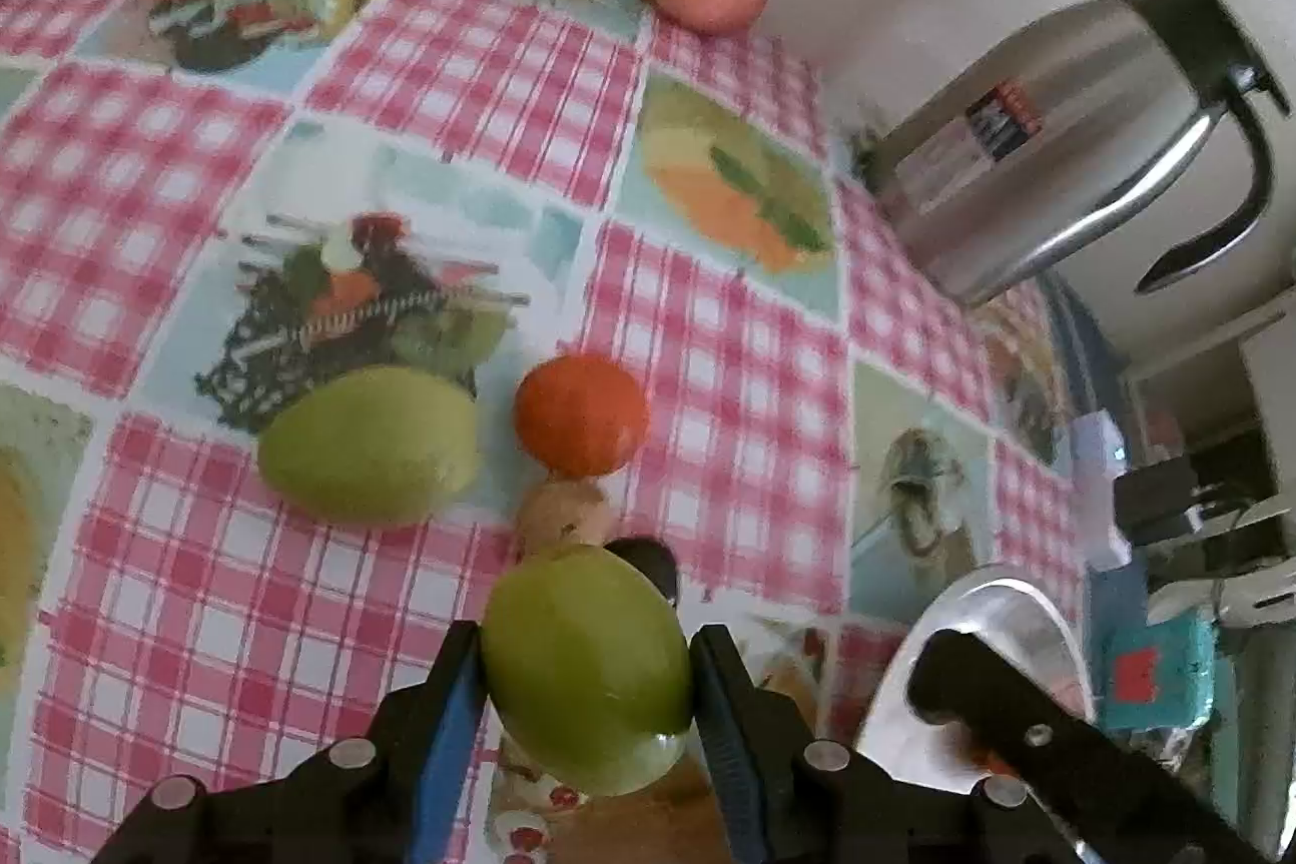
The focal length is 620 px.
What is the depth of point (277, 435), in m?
0.129
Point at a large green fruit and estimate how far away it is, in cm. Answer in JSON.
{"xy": [584, 649], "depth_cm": 9.8}
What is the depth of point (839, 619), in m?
0.212
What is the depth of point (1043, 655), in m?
0.241
